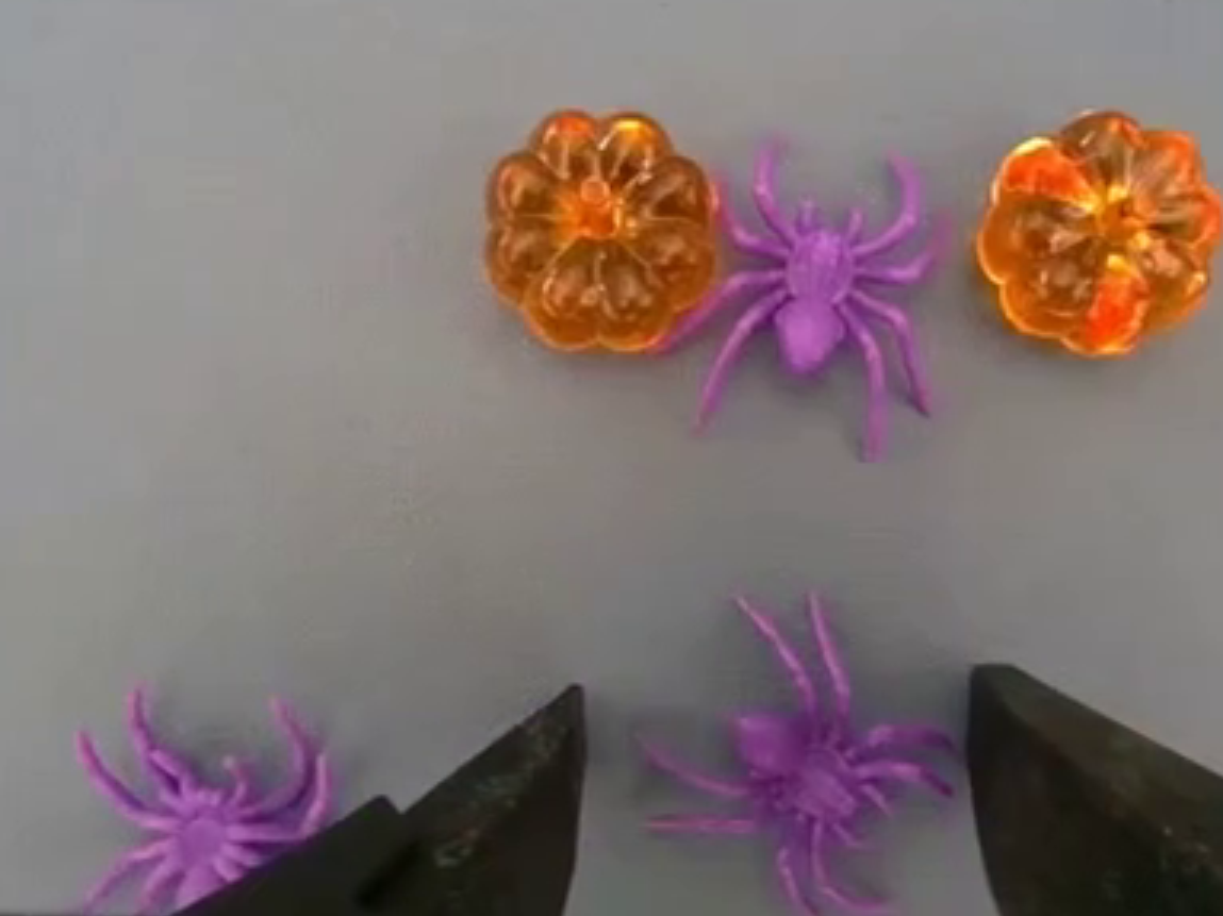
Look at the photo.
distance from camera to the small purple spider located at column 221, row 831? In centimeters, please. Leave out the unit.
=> 10.1
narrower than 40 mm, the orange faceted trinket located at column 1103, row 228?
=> Yep.
